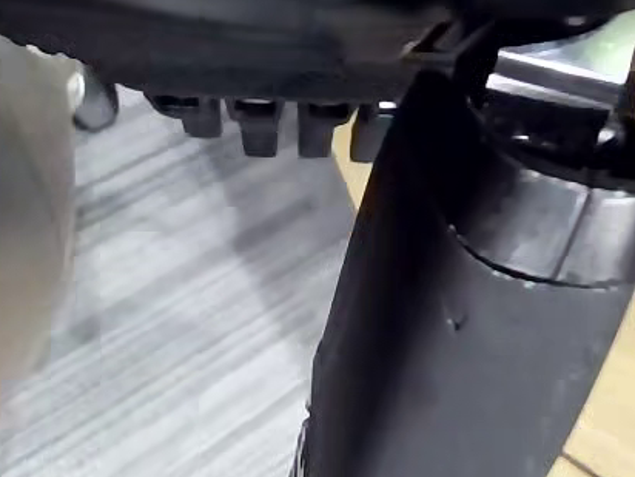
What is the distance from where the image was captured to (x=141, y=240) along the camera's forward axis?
71.3 centimetres

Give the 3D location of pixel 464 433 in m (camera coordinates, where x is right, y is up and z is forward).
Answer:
(0.017, -0.023, 0.055)

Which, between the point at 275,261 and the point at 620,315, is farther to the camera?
the point at 275,261

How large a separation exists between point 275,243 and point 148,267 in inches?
8.12

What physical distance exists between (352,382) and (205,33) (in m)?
0.047

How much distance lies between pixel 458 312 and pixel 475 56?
1.11 inches

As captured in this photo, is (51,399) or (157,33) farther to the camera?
(51,399)

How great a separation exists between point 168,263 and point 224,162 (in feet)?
0.604

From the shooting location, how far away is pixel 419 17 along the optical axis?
4.8 centimetres

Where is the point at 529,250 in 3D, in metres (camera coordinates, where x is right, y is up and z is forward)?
(0.020, -0.001, 0.045)

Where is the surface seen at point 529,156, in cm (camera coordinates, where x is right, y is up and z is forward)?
(2.1, 0.8, 4.5)

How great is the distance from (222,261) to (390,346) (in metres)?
0.731

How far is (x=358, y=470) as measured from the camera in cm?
6.2

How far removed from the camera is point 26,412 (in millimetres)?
731

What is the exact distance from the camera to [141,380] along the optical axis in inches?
30.71

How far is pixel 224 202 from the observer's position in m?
0.738

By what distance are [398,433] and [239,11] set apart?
0.052 metres

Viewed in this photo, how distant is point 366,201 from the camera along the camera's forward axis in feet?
0.203

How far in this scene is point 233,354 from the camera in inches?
32.33

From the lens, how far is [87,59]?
0.206 ft

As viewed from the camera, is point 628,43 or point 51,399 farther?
point 51,399
